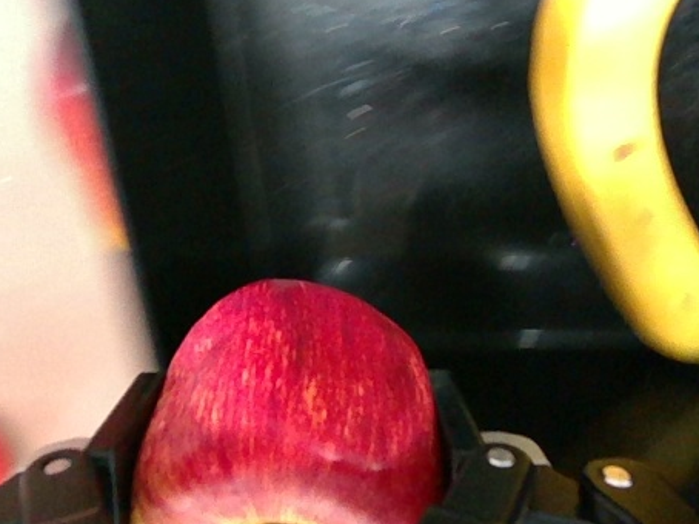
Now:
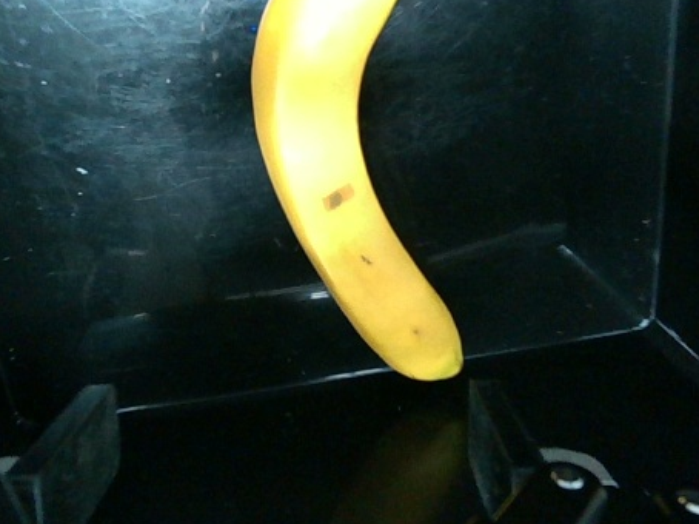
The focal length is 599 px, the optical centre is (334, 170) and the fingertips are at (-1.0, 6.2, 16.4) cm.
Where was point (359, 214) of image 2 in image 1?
[644, 171]
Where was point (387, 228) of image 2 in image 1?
[673, 189]
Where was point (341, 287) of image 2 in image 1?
[615, 240]
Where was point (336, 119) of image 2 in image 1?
[634, 70]
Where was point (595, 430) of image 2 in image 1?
out of view
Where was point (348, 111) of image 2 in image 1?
[647, 63]
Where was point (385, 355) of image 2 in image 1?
[643, 316]
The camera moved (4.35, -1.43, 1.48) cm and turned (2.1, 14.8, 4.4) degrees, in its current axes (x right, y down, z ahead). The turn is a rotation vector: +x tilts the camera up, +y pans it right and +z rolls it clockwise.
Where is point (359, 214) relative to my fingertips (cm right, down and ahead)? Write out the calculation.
In image 1: (644, 171)
Lens distortion: small
With the camera's turn undone = (644, 171) rotated by (-2.1, -14.8, -4.4) degrees = (468, 176)
Shift in x = 468 - 359 = 109 px
Pixels from centre = 468 - 334 = 134 px
Depth = (focal length * move right - pixels from centre * move ahead) / shift = (599 * 4.35 - 134 * 1.48) / 109 = (2605.65 - 198.32) / 109 = 2407.33 / 109 = 22.1 cm
Right of the camera = (x - centre x) * depth / focal length = (359 - 334) * 22.1 / 599 = 0.9 cm
Down from the camera = (y - centre y) * depth / focal length = (214 - 170) * 22.1 / 599 = 1.6 cm
From the fingertips = (right, down, depth) - fingertips = (0.9, 1.6, 22.1) - (-1.0, 6.2, 16.4) = (1.9, -4.6, 5.7) cm
Would the fingertips close on that exact spot? no
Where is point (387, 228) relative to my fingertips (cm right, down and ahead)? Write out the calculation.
In image 1: (673, 189)
Lens distortion: small
With the camera's turn undone = (673, 189) rotated by (-2.1, -14.8, -4.4) degrees = (493, 190)
Shift in x = 493 - 387 = 106 px
Pixels from centre = 493 - 334 = 159 px
Depth = (focal length * move right - pixels from centre * move ahead) / shift = (599 * 4.35 - 159 * 1.48) / 106 = (2605.65 - 235.32) / 106 = 2370.33 / 106 = 22.4 cm
Right of the camera = (x - centre x) * depth / focal length = (387 - 334) * 22.4 / 599 = 2.0 cm
Down from the camera = (y - centre y) * depth / focal length = (228 - 170) * 22.4 / 599 = 2.2 cm
From the fingertips = (right, down, depth) - fingertips = (2.0, 2.2, 22.4) - (-1.0, 6.2, 16.4) = (3.0, -4.0, 6.0) cm
Would the fingertips close on that exact spot? no
